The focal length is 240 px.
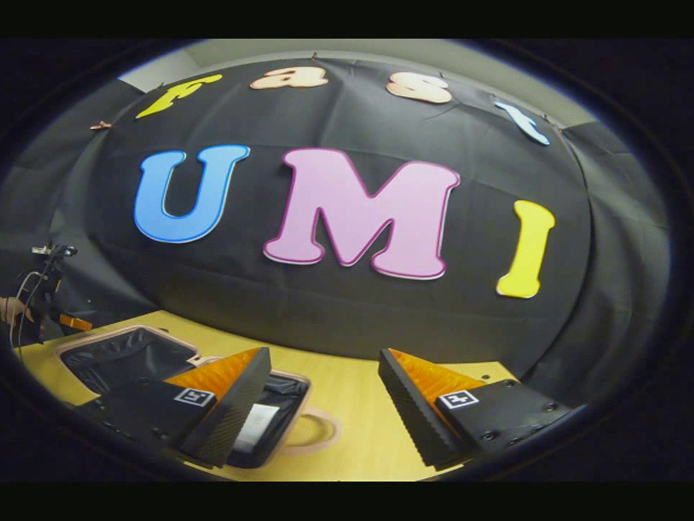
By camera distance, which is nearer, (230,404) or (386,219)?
(230,404)

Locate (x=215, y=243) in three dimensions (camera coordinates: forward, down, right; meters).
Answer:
(0.454, -0.045, -0.293)

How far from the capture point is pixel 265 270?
1.538 feet

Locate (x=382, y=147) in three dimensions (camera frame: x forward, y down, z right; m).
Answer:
(0.424, -0.265, 0.079)

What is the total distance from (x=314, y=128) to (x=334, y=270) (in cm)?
35.5

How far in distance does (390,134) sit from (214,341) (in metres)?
0.719

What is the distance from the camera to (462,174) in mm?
434

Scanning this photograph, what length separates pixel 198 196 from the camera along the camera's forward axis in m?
0.428

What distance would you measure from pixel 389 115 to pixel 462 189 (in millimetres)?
245

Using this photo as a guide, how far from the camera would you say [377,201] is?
43.4 centimetres

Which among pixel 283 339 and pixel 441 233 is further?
pixel 283 339

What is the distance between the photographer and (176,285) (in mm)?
471

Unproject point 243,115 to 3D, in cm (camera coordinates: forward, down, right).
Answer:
(41.9, -41.2, -24.0)

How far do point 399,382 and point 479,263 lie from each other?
462 millimetres

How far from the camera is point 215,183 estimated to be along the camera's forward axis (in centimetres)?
42.6

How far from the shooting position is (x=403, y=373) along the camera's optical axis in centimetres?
10.3

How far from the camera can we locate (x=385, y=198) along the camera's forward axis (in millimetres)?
433

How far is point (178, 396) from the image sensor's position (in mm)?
54

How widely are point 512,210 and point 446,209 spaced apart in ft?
0.660

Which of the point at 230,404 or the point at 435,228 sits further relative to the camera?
the point at 435,228

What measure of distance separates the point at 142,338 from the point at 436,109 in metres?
0.928
